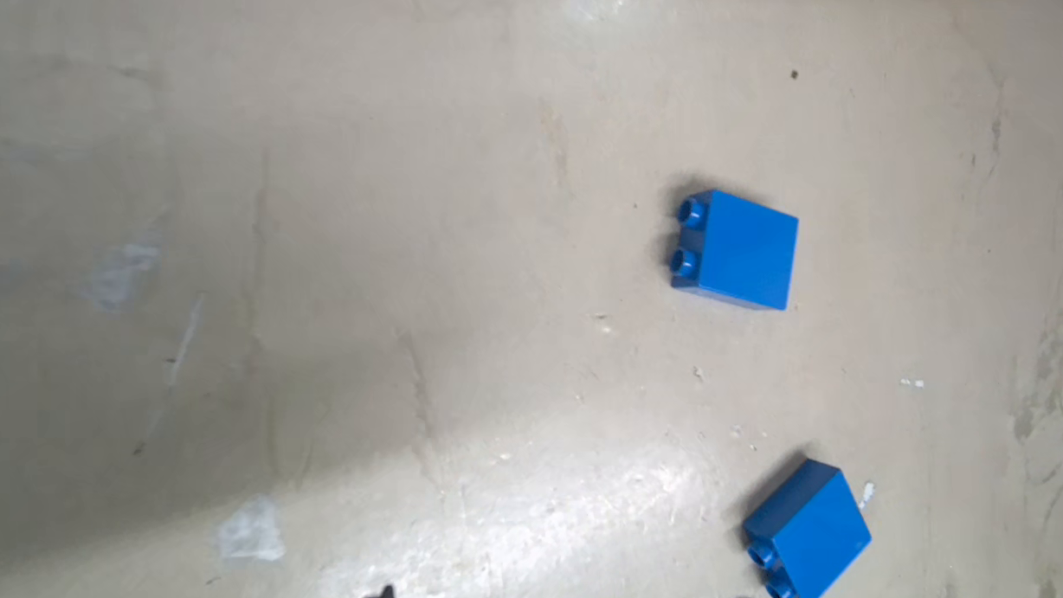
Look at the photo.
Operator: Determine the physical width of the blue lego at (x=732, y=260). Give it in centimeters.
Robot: 4.1
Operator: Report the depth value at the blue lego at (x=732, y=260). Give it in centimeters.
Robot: 19.6
